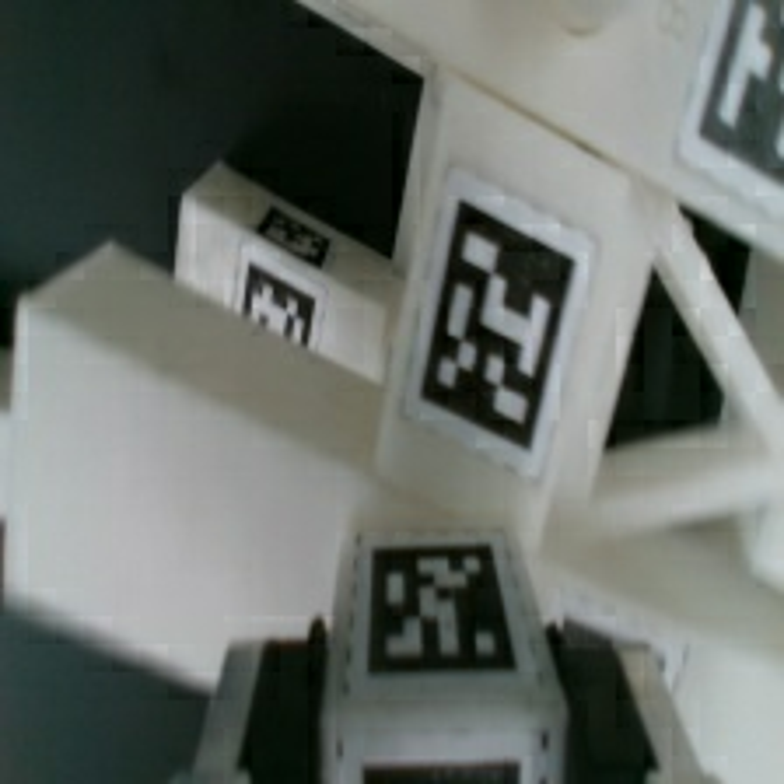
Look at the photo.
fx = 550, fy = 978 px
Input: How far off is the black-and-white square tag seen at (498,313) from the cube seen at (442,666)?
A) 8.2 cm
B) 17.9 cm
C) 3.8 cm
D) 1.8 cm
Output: C
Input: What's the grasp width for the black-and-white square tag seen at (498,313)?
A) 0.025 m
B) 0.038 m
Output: A
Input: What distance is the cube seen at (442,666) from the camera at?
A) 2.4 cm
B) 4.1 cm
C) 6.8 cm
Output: C
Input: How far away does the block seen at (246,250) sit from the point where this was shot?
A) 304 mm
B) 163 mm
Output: B
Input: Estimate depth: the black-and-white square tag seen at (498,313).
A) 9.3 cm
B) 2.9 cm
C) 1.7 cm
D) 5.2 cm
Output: A
